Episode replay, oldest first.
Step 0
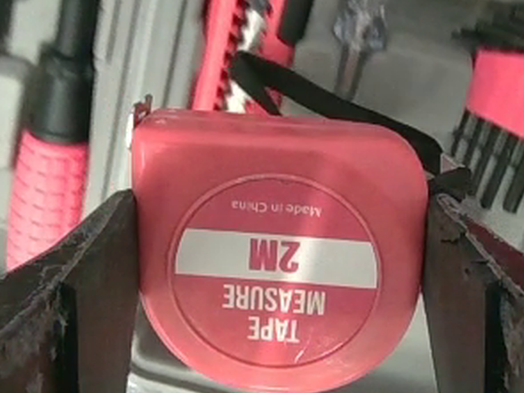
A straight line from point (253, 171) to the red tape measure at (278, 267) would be 2.0 centimetres long.
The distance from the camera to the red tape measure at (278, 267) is 13.9 centimetres.
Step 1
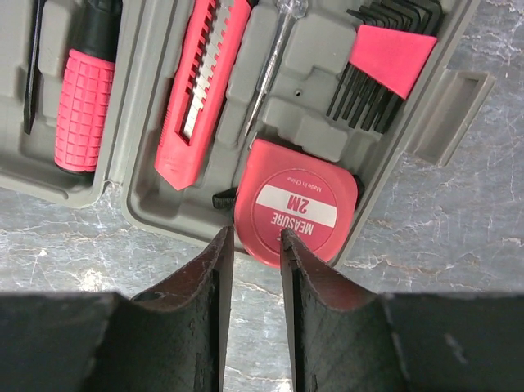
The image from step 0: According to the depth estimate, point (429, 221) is 13.3 centimetres from the camera.
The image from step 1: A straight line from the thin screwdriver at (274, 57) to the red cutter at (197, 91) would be 3.8 centimetres long.
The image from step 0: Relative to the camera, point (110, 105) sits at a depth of 18.6 centimetres.
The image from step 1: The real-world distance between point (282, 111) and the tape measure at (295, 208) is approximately 4.7 centimetres.
